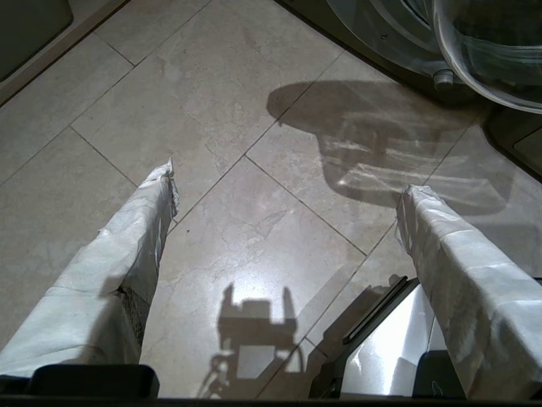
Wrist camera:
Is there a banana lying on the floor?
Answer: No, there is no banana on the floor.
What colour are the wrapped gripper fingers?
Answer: White
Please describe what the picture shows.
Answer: The picture shows two wrapped gripper fingers above a tiled floor, with an open round appliance door at the upper right and shadows cast across the tiles.
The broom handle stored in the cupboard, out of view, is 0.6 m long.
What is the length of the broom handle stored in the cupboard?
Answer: The broom handle is 0.6 m long.
How far does the camera sit from the surface at x=183, y=302 in meters?
Answer: 0.733 metres.
Distance of the floor tiles @ x=231, y=113 from the lens in meters?
Answer: 0.853 metres.
Could you estimate how far the surface at x=415, y=60 is from the camera in meters?
Answer: 0.496 metres.
I want to know how far the surface at x=290, y=188 is from the camera. Measure in meters.
Answer: 0.812 metres.
